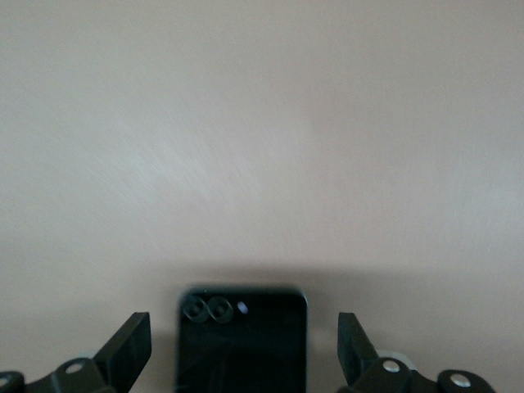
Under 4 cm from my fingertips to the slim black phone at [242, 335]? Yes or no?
yes
